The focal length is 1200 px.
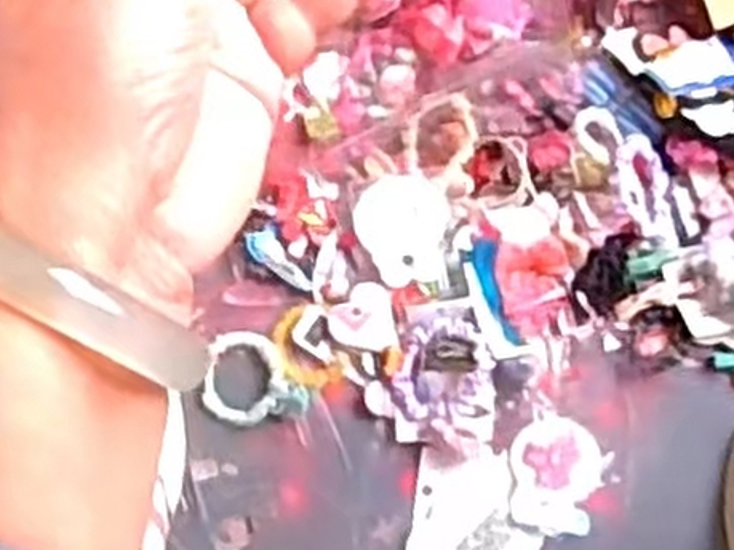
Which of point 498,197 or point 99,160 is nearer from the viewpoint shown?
point 99,160

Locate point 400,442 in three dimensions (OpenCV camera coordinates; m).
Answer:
(0.022, 0.108, 0.778)

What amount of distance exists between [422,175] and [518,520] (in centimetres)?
23.1

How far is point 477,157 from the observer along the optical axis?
0.819 meters

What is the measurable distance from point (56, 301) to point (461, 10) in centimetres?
14.8

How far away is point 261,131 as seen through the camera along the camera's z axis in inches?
11.61

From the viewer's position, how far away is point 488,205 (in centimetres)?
79.6

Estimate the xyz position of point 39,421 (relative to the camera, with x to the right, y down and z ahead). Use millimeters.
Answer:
(-67, 30, 244)

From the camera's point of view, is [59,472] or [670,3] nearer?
[59,472]

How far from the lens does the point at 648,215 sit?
788mm

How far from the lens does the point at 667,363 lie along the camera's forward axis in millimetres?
783

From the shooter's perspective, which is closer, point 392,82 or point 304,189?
point 392,82

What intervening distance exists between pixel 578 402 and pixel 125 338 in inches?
22.46

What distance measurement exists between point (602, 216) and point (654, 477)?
0.173 metres

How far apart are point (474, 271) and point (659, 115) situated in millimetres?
162

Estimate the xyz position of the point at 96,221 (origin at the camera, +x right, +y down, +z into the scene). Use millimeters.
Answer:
(-55, -11, 245)

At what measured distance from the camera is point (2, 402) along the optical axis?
0.241m

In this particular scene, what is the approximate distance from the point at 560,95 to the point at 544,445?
0.778 ft

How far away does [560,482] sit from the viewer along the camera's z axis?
30.18 inches

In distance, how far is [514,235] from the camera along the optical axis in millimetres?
787

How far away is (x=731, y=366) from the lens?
0.787m

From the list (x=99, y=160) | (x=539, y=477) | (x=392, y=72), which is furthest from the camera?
(x=539, y=477)

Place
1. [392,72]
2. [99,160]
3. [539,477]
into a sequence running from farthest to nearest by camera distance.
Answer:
[539,477], [392,72], [99,160]
